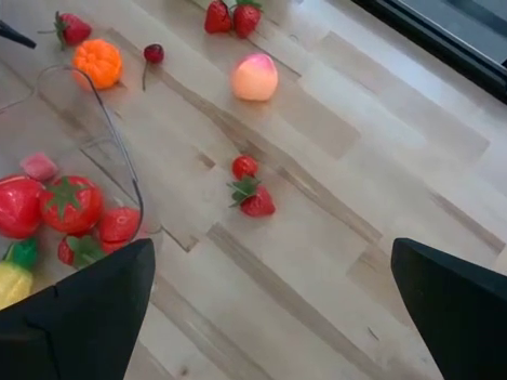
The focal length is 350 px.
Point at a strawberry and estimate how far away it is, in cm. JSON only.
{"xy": [216, 23], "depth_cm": 41.0}
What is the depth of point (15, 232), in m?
0.321
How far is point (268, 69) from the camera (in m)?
0.363
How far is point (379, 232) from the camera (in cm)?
35.5
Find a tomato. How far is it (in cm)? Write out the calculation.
Pixel: (72, 196)
Edge pixels: (71, 177), (71, 234)
Span in the image = 234 - 177 = 57 px
Real span ≈ 5.3 cm
Distance = focal length * real span / span in the image = 350 * 5.3 / 57 = 32.5 cm
